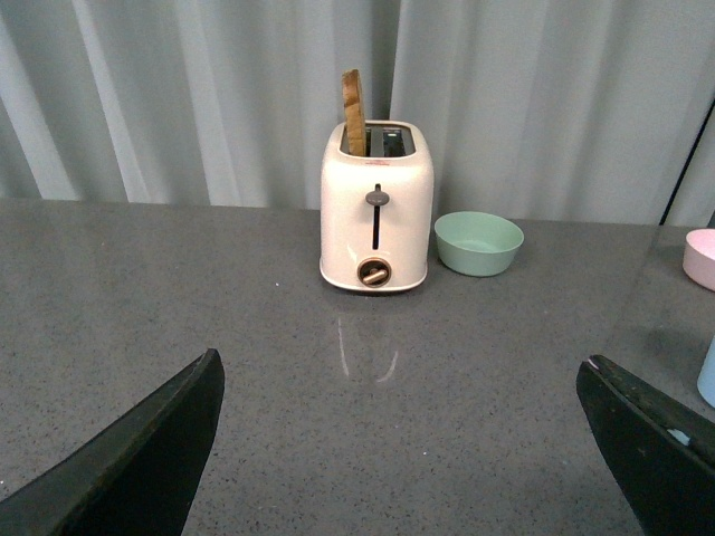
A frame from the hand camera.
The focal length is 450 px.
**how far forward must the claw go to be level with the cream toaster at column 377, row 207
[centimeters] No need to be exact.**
36 centimeters

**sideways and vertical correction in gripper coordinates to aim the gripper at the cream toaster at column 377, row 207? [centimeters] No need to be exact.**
right by 1 centimeter, then down by 10 centimeters

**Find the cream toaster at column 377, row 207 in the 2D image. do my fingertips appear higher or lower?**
lower

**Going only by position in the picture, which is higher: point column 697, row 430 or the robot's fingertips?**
the robot's fingertips

